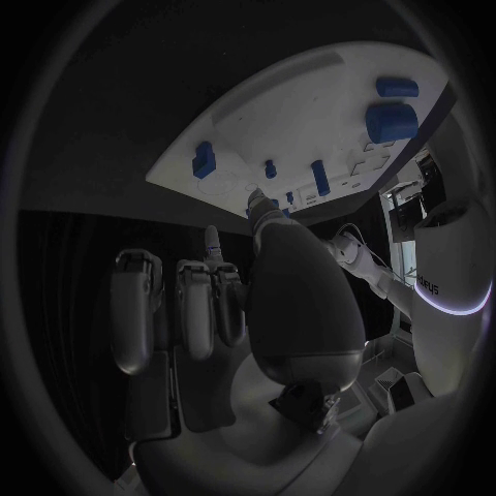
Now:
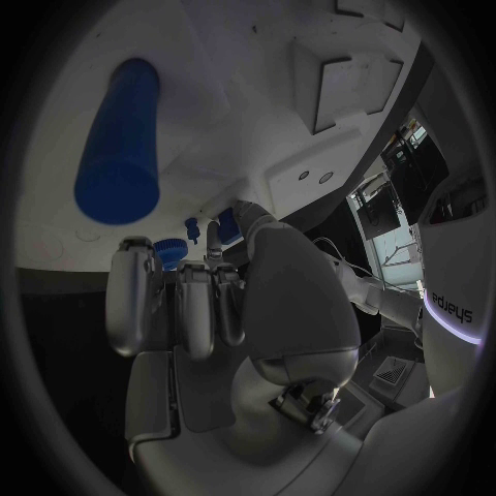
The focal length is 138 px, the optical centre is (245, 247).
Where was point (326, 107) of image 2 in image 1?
[355, 170]
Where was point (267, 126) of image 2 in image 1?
[335, 167]
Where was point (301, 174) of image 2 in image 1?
[343, 183]
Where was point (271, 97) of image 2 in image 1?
[339, 161]
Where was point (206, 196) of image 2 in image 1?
[302, 184]
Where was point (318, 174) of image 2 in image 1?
[352, 183]
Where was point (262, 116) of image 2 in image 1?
[335, 164]
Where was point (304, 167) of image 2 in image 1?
[345, 181]
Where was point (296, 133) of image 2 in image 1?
[344, 169]
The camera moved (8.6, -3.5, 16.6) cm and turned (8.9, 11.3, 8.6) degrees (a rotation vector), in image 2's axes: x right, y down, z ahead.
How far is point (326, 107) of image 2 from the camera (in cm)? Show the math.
Same point in image 1: (355, 170)
Lens distortion: too large to triangulate
Depth by eye ≈ 5.1 cm
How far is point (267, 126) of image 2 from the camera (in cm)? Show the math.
Same point in image 1: (335, 167)
Lens distortion: too large to triangulate
Depth by eye ≈ 7.8 cm
